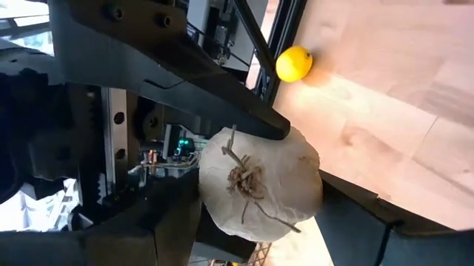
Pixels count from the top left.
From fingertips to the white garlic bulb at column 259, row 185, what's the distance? Roughly 3.0 cm.
